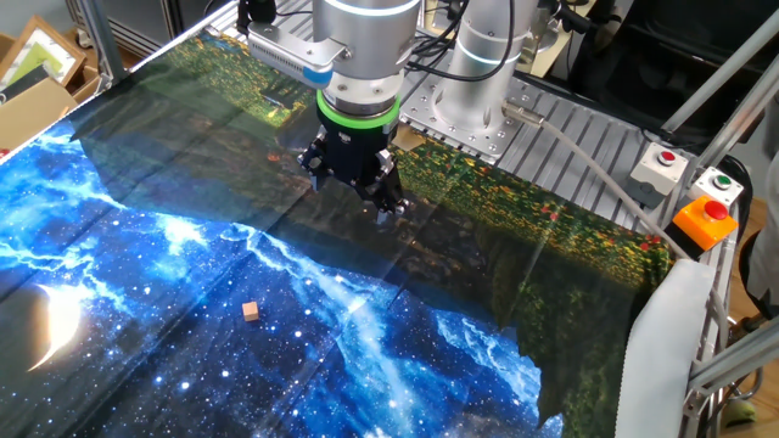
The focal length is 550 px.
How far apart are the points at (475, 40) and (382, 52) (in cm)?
55.5
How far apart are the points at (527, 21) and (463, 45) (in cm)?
12.3
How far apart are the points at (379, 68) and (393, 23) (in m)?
0.046
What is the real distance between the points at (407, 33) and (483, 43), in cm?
53.9
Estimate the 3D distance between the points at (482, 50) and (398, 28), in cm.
56.2
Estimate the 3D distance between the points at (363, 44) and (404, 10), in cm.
4.6
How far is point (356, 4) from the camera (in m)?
0.454
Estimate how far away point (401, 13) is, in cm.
47.2
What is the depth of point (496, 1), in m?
0.931
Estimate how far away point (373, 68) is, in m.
0.508
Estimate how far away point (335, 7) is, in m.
0.469
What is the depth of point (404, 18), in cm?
48.0
